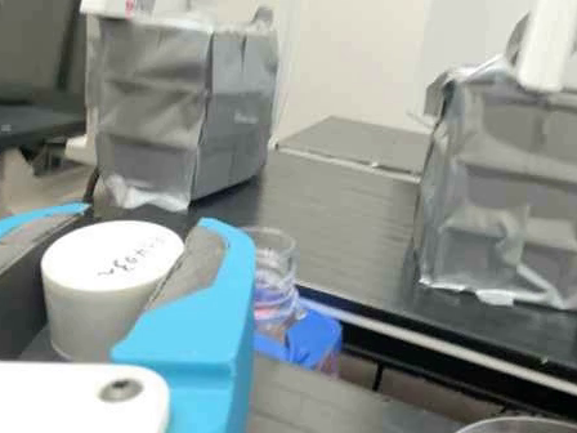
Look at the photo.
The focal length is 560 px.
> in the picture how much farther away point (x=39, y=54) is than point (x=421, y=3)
Roughly 175 mm
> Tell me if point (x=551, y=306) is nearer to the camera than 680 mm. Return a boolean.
True
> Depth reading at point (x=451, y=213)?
Roughly 296 mm
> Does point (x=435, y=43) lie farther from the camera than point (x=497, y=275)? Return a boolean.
True
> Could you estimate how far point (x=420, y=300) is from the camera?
Roughly 292 mm
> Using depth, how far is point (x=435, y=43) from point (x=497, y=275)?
Roughly 357 mm
